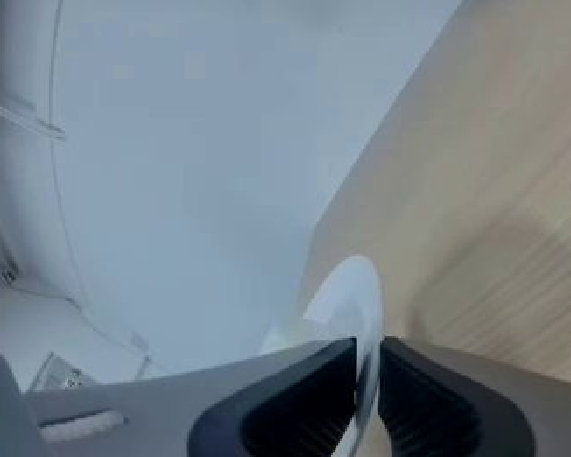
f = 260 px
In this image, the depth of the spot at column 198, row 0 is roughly 0.642 meters.
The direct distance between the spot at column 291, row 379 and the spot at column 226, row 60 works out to 0.852 meters.
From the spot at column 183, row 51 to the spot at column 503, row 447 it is 0.998 meters.
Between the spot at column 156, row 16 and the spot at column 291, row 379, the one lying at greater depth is the spot at column 156, row 16.
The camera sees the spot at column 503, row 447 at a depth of 0.033 meters.
